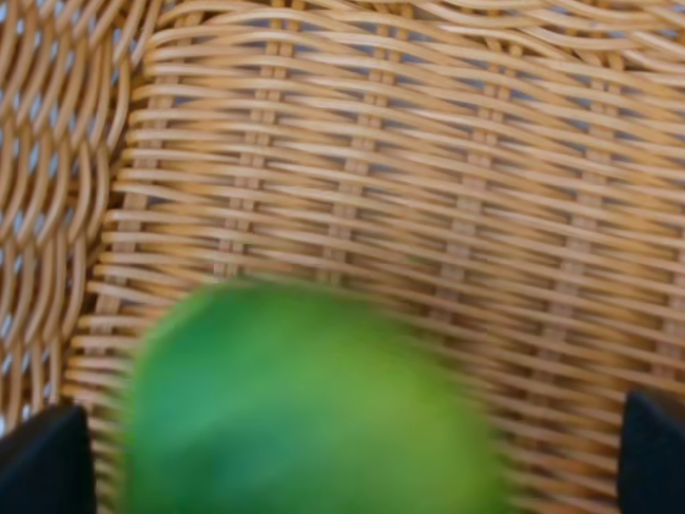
**Question:** Out of the green fruit near [308, 420] and the basket floor near [453, 171], which is closer in? Tell me briefly.
**Answer:** The green fruit, it seems.

**Question:** What is the distance between the camera and the point at [534, 481]? Give it in mm. Tell me briefly.
**Answer:** 161 mm or so.

**Question:** What's the distance to the point at [663, 368] from the camera position? Give it in mm. Tell me briefly.
**Answer:** Close to 162 mm.

**Question:** camera to the point at [640, 86] distance pls
Give it in mm. Tell me briefly.
**Answer:** The point at [640, 86] sits about 163 mm away.

